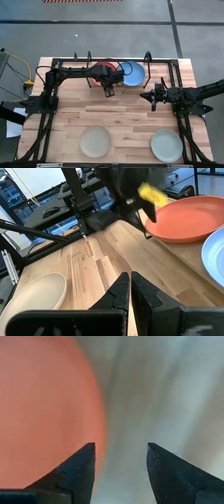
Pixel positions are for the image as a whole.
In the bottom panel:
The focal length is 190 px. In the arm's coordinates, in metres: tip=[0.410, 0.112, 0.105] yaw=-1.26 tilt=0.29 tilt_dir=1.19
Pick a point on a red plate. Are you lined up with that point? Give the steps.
Red plate: pixel (4, 398)
Where the gripper would land: (137, 419)
Gap right in the picture ~ -0.119 m
Gap up in the picture ~ 0.026 m
Picture right, in the arm's axes = (cos(yaw), sin(yaw)) = (cos(-1.26), sin(-1.26)) = (0.306, -0.952)
Picture up, in the arm's axes = (-sin(yaw), cos(yaw)) = (0.952, 0.306)
Move = gap right * picture right + gap up * picture up = -0.119 * (0.306, -0.952) + 0.026 * (0.952, 0.306) = (-0.012, 0.121) m
Target = tip + move = (0.410, 0.112) + (-0.012, 0.121) = (0.398, 0.233) m
Length of the move = sqrt((-0.012)**2 + 0.121**2) = 0.122 m
Lined up (within 0.02 m)? 0.122 >= 0.02, so no
